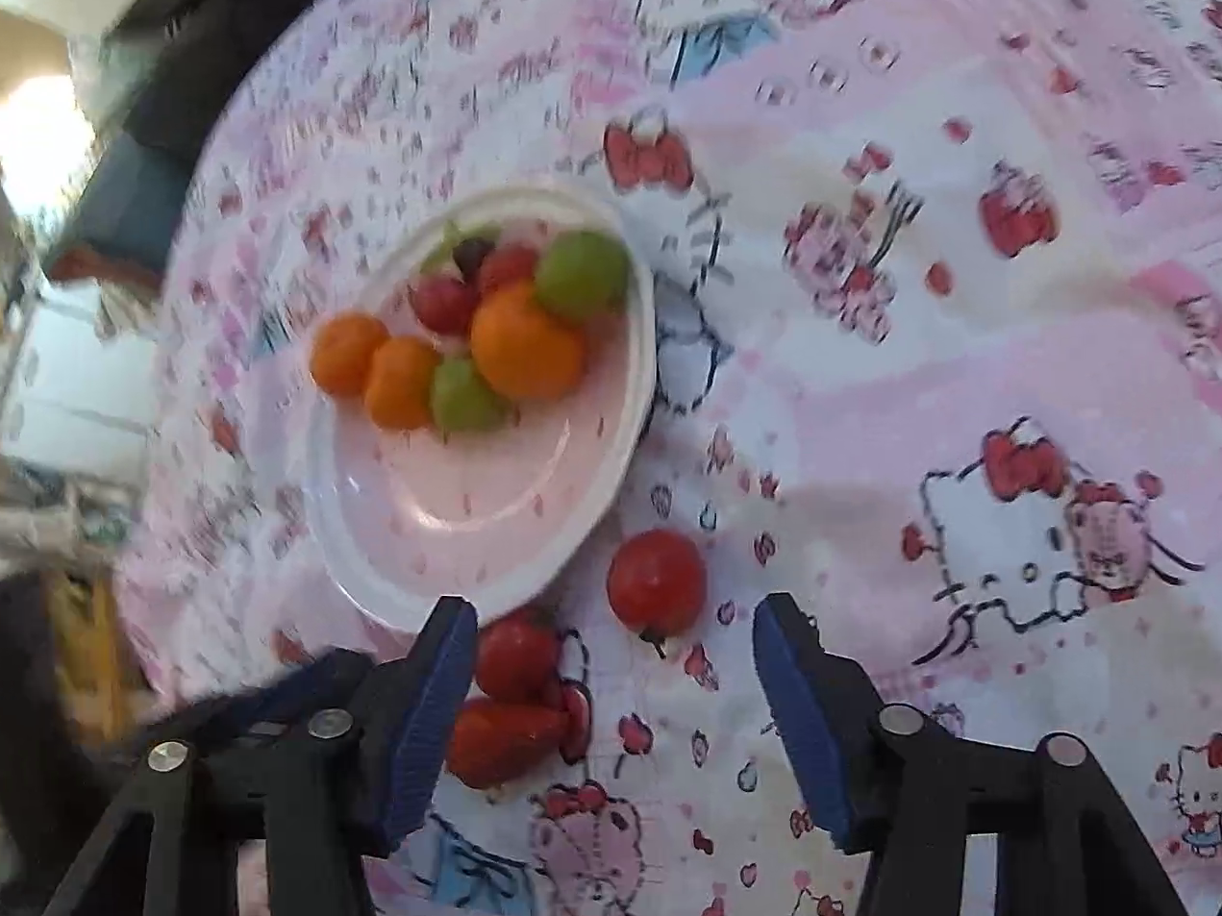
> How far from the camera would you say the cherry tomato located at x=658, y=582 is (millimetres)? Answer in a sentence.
The z-distance from the camera to the cherry tomato located at x=658, y=582 is 163 millimetres.
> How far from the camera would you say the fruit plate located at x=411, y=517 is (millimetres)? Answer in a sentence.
The z-distance from the camera to the fruit plate located at x=411, y=517 is 261 millimetres.
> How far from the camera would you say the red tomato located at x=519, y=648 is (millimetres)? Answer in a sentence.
The z-distance from the camera to the red tomato located at x=519, y=648 is 188 millimetres.
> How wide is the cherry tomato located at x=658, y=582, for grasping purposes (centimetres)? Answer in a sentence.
In reality, the cherry tomato located at x=658, y=582 is 3 centimetres wide.
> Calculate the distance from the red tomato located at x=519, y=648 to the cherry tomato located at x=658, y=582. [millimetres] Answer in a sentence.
The direct distance between the red tomato located at x=519, y=648 and the cherry tomato located at x=658, y=582 works out to 58 millimetres.
